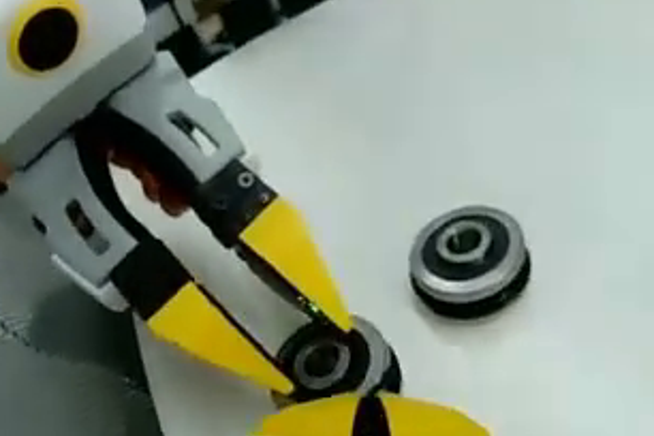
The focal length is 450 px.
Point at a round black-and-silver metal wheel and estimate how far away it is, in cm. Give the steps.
Location: (473, 259)
Endpoints: (413, 281), (525, 244)
Size in pixels = sqrt((525 - 413)^2 + (281 - 244)^2) = 118 px
Real size ≈ 4.0 cm
Distance from the camera = focal length * real size / size in pixels = 450 * 4.0 / 118 = 15.3 cm
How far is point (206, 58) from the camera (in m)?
3.449
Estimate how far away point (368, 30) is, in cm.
45.0
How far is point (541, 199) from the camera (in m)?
0.186
